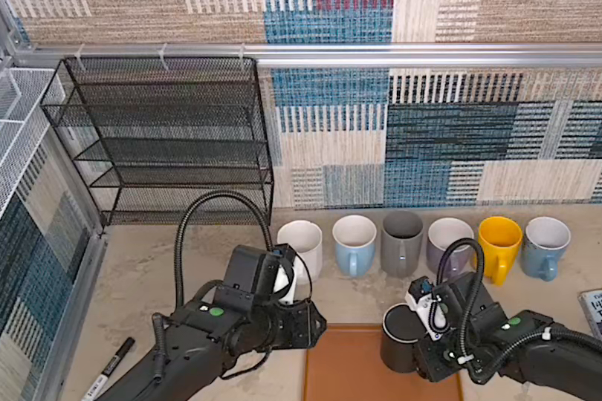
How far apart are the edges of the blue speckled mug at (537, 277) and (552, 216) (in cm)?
11.9
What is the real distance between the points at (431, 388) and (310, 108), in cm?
57.0
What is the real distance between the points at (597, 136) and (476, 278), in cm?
61.0
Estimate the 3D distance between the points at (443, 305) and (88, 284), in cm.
76.7
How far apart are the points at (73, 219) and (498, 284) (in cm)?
88.2
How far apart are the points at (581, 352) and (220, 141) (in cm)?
81.3
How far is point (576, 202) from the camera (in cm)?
127.3
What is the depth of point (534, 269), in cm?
108.9
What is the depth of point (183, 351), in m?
0.566
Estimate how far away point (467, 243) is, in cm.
77.5
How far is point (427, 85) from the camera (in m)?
1.049
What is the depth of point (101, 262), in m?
1.171
